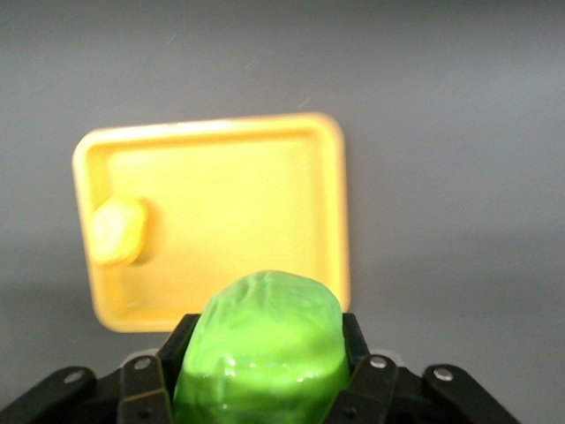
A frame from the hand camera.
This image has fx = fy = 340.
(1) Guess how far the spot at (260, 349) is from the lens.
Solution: around 0.126 meters
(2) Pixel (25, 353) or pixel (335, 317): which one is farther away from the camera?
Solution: pixel (25, 353)
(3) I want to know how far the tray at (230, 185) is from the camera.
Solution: around 0.439 meters
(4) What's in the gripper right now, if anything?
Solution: A shiny, wrinkled green rounded object
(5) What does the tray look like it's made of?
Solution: Plastic
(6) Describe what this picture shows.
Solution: A black gripper holds a shiny green rounded object in front of a yellow tray with a small yellow lump on its left side, all against a plain grey surface.
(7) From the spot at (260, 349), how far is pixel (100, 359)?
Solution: around 0.471 meters
